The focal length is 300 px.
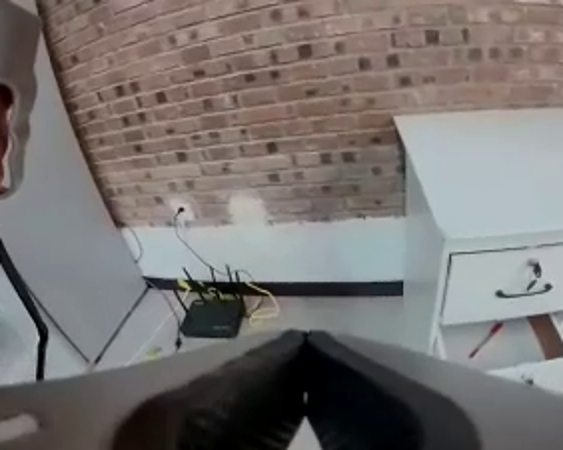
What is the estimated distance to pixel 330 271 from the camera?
130.9 cm

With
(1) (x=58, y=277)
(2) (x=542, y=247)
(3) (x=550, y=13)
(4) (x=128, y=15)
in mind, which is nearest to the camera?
(2) (x=542, y=247)

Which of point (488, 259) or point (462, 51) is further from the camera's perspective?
point (462, 51)

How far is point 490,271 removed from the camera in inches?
18.92

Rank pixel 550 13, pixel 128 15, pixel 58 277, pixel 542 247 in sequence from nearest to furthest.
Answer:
pixel 542 247 → pixel 550 13 → pixel 128 15 → pixel 58 277

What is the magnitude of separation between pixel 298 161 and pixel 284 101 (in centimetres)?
22.4

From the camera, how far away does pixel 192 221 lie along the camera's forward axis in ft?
4.459

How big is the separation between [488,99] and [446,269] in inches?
26.32

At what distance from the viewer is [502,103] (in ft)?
2.570

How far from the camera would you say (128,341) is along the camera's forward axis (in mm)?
1347

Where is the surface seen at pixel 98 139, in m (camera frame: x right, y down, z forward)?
(-0.828, -0.363, 1.224)

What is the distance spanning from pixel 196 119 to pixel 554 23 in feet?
4.181

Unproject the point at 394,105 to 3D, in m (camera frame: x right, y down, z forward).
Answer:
(0.363, -0.382, 0.880)

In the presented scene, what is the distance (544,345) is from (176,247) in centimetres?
146.7

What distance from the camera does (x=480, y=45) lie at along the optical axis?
2.308 feet

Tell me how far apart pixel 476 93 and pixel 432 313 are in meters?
0.705

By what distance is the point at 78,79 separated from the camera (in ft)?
3.525

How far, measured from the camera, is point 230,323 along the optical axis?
129.5 cm

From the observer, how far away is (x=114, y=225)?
147.3 centimetres

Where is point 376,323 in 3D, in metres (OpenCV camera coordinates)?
(0.383, 0.410, 1.199)

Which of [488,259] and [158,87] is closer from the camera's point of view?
[488,259]

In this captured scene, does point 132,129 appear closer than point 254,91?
No

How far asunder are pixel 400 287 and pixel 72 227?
4.671ft
